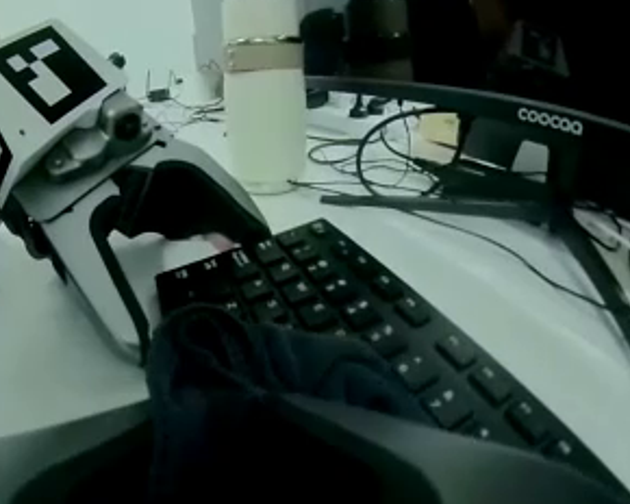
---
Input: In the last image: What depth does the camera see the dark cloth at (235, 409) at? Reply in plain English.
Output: The depth of the dark cloth at (235, 409) is 9.4 centimetres.
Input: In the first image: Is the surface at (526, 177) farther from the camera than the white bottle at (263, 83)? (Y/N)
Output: Y
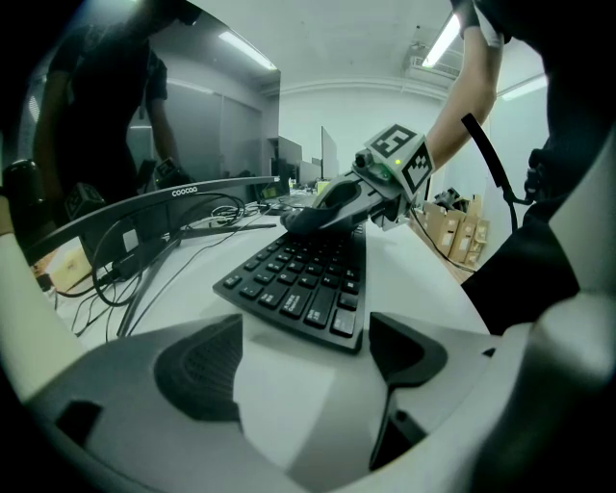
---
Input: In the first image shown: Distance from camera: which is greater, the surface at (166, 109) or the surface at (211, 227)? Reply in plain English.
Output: Of the surface at (166, 109) and the surface at (211, 227), the camera is farther from the surface at (166, 109).
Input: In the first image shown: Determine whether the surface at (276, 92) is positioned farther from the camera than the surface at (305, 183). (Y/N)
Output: N
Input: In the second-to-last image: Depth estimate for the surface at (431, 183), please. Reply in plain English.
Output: The distance between the lens and the surface at (431, 183) is 35.4 centimetres.
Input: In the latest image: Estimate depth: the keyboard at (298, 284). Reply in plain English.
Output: The keyboard at (298, 284) lies at roughly 12.7 centimetres from the camera.
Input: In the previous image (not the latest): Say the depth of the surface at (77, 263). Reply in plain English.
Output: The distance from the camera to the surface at (77, 263) comes out to 12.5 centimetres.
